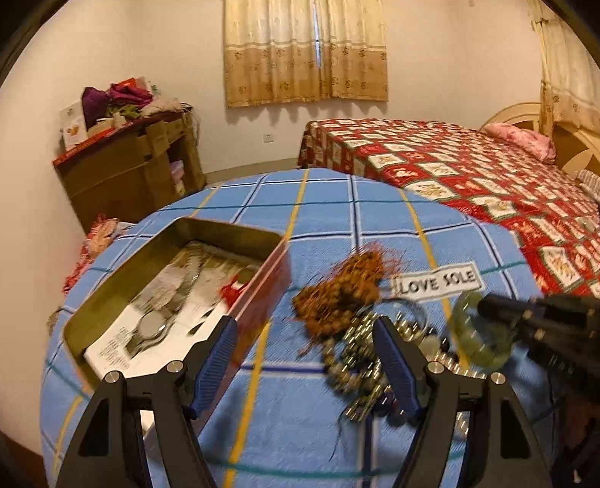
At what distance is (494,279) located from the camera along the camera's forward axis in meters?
0.172

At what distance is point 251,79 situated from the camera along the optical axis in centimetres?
160.7

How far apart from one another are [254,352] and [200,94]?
2.188 metres

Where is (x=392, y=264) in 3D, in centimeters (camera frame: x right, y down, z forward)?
(9.2, 1.9, 22.1)

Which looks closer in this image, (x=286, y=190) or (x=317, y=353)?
(x=317, y=353)

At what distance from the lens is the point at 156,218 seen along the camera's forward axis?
0.335 m

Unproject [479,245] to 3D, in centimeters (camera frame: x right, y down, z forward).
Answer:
(20.0, -0.2, 20.6)

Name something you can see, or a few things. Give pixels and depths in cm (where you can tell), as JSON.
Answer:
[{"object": "open pink tin", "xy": [263, 300], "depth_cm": 17.3}, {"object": "brown tasselled bead string", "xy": [343, 284]}, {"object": "metal watch", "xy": [153, 322], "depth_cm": 17.4}, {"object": "bangle", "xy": [477, 334]}]

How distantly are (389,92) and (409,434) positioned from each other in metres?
2.527

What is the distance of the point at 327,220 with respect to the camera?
0.951 feet

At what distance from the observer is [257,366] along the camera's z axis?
152 mm

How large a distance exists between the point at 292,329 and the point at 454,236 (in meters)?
0.208

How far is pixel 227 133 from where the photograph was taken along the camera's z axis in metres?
1.913

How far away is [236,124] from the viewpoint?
1.881 m

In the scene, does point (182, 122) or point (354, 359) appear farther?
point (182, 122)

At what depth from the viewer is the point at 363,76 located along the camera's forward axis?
1.705m

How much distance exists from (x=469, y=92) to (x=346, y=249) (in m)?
2.736

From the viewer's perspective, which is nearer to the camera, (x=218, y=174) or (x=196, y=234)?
(x=196, y=234)
